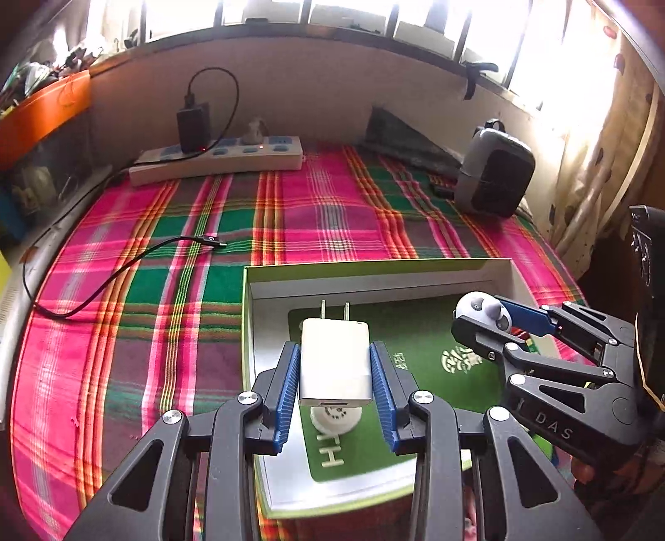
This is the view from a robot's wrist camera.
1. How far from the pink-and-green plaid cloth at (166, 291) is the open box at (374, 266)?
165 mm
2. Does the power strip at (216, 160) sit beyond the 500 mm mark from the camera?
no
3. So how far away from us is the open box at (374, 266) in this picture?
181 mm
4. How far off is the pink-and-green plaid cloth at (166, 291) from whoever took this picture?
176 mm
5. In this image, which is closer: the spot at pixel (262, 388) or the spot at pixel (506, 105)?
the spot at pixel (262, 388)
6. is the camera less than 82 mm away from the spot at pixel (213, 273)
no
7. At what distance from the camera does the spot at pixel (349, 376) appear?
104 mm
